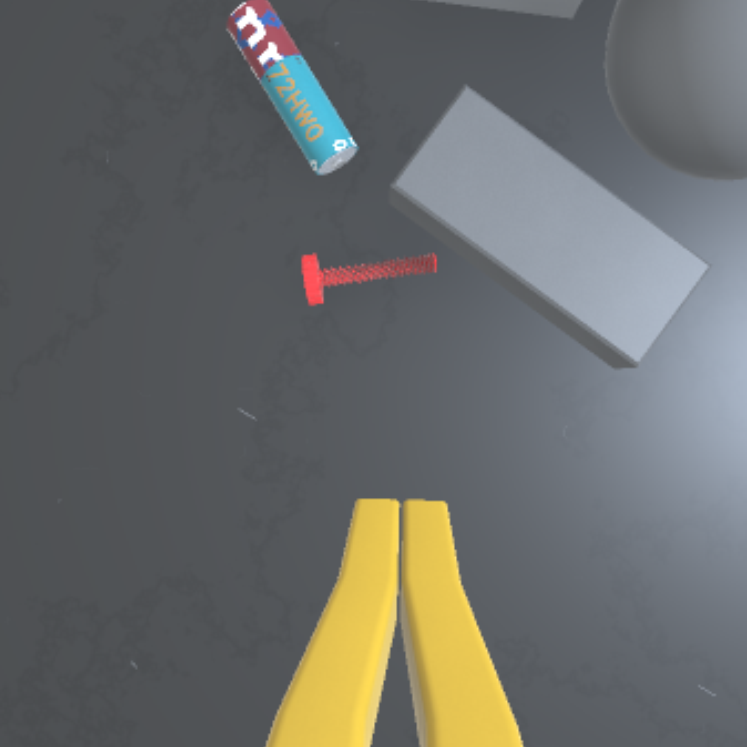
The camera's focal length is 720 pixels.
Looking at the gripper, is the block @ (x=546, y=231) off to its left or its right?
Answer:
right
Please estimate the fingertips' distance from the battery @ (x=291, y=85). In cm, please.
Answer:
12.4 centimeters
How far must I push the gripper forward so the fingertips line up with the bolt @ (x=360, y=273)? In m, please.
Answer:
0.071 meters
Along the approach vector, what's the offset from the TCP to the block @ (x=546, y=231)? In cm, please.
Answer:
6.9 centimeters
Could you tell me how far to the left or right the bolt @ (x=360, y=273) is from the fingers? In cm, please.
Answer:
1.3 centimeters left
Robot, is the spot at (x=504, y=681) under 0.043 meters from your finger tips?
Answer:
no
